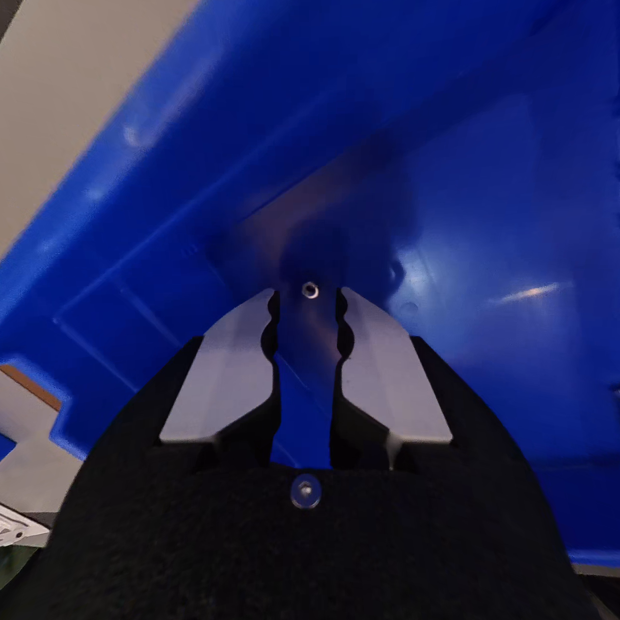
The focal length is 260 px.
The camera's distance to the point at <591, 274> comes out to 120 mm.
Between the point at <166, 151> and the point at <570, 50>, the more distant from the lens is the point at <570, 50>.
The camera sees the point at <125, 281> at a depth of 110 mm.
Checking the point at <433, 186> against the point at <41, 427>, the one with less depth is the point at <433, 186>.
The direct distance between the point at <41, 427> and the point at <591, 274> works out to 458 mm.
